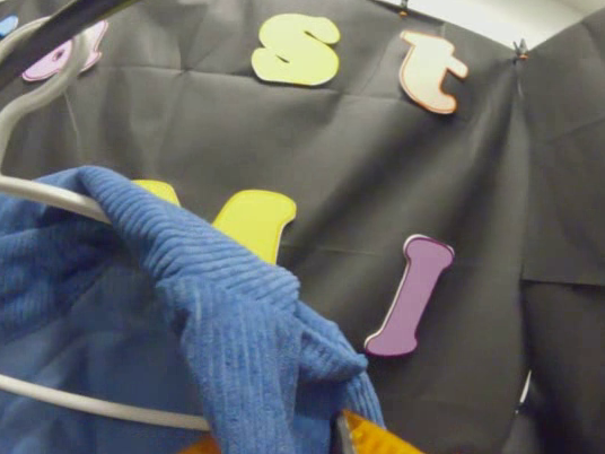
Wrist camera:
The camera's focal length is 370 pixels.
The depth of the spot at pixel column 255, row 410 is 95 mm.
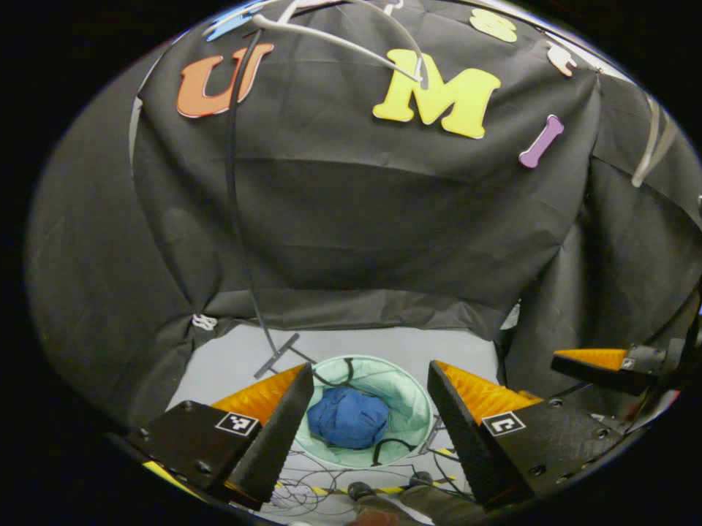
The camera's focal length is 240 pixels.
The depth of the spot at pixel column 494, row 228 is 727 mm.
